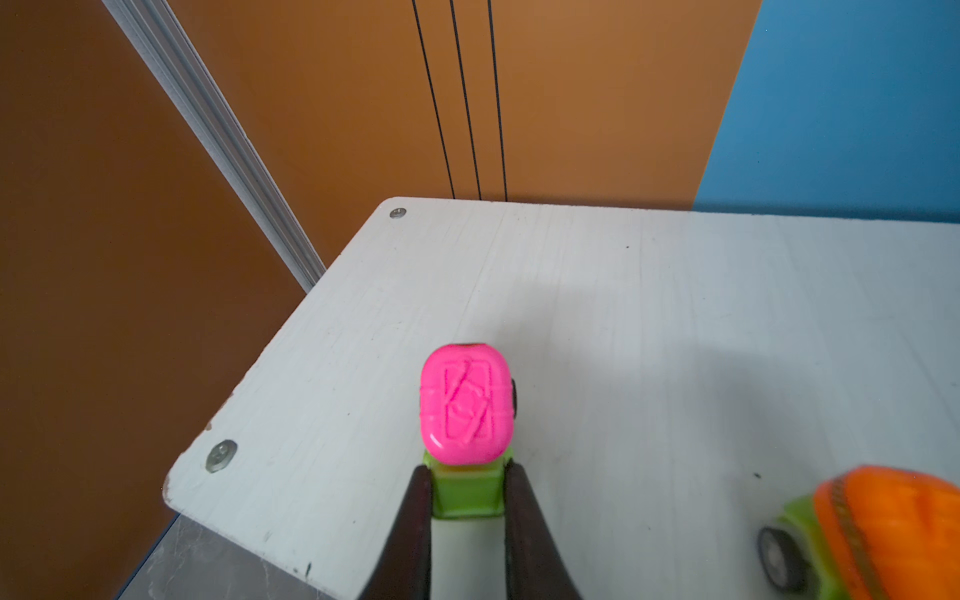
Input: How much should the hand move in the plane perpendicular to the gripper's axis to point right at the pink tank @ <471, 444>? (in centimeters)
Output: 0.2 right and 2.5 up
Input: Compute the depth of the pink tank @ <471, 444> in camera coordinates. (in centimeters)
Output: 7.5
